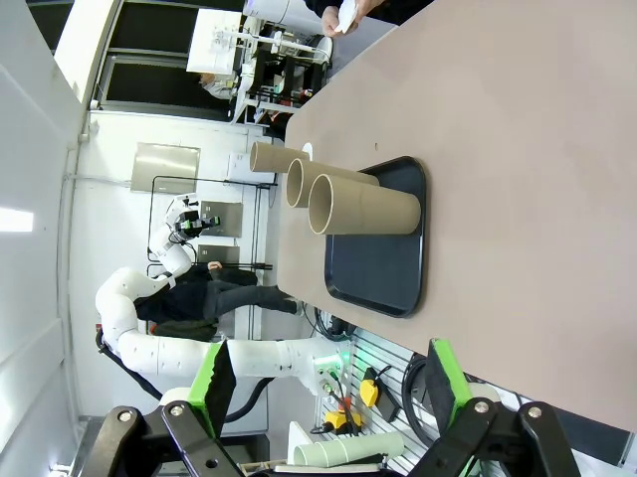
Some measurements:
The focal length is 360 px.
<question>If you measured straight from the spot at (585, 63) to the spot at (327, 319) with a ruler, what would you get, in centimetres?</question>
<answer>Best guess: 93.9 cm.</answer>
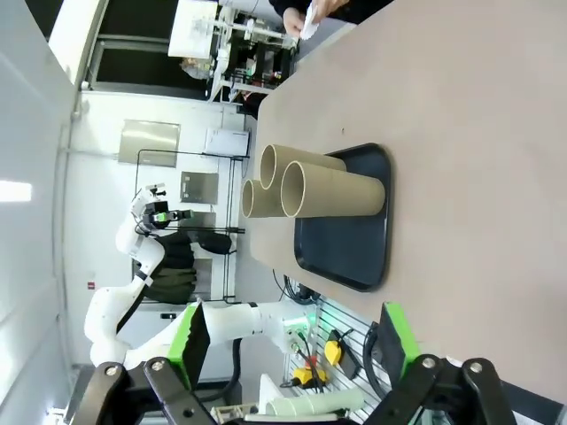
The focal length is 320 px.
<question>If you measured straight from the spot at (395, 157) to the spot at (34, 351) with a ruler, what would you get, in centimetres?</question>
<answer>Best guess: 371.3 cm.</answer>
